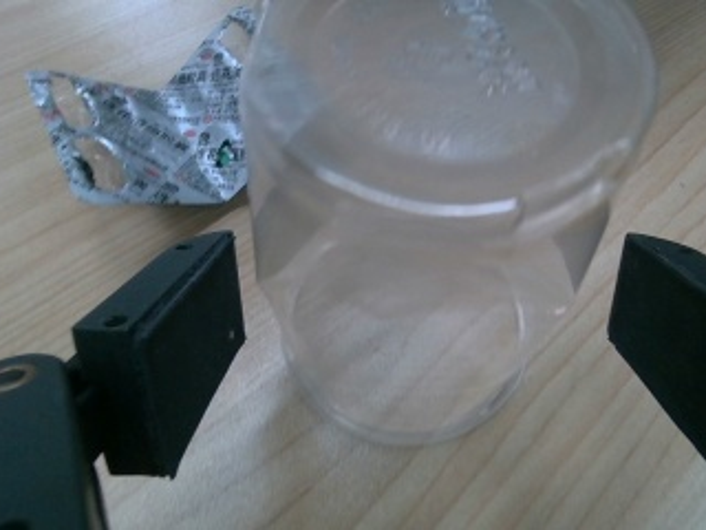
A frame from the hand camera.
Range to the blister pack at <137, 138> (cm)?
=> 15.3 cm
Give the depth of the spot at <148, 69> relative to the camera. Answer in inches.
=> 7.4 in
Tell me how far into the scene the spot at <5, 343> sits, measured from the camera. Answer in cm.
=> 14.0 cm
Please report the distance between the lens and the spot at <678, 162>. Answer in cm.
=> 15.9 cm
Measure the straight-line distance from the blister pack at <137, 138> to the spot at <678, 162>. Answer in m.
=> 0.182 m
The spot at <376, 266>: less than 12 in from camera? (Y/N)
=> Y
